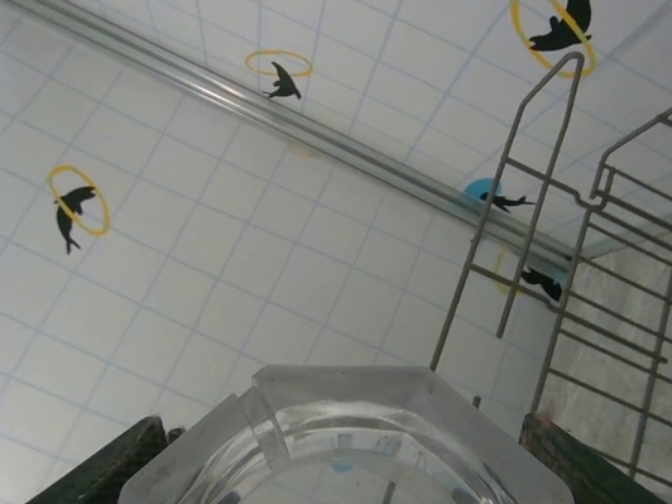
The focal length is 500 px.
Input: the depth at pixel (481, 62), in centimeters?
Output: The camera is 49.5 cm from pixel (481, 62).
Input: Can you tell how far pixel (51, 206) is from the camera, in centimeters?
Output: 66.4 cm or so.
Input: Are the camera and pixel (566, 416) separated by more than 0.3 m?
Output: yes
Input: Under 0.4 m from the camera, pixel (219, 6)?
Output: no
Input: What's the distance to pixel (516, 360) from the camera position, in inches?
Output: Around 28.5 in.
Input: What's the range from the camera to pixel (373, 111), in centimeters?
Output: Looks like 64.6 cm.
